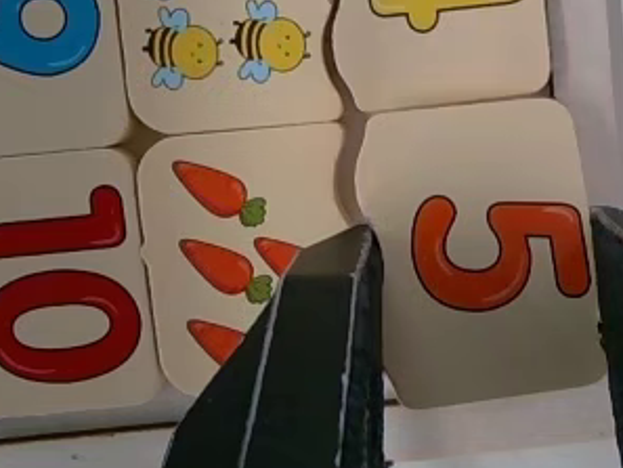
So how far away from us is pixel [22, 231] in this picture?
11.5cm
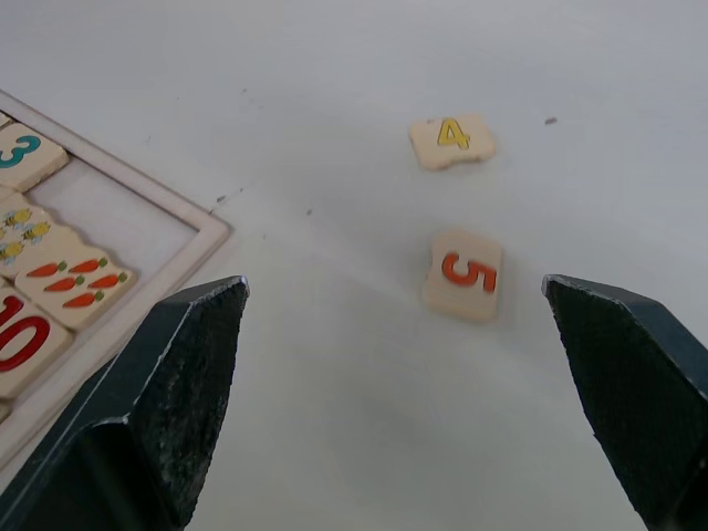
So how far away from us is pixel [351, 260] in this picture?
17.1cm
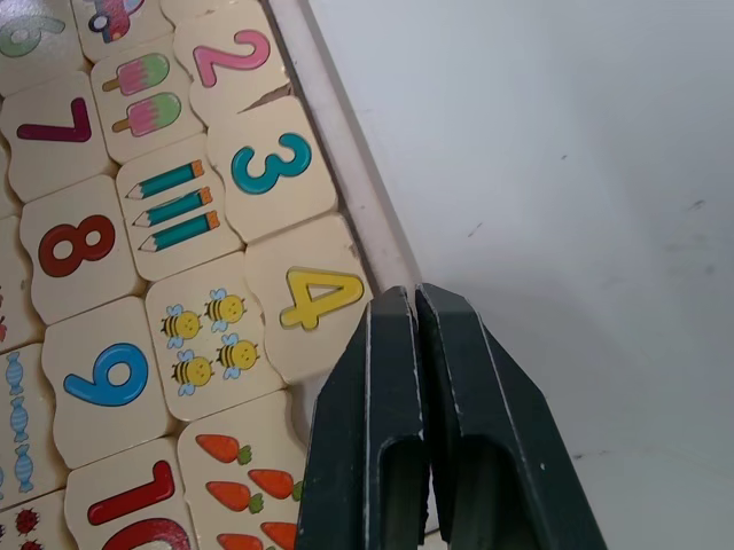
So how far away from us is pixel [139, 418] in this picture?
10.4cm
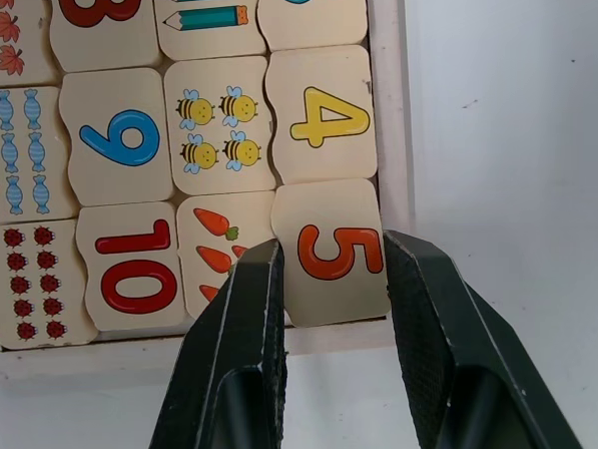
So how far away from us is pixel [572, 183] in this picture?
11.2cm
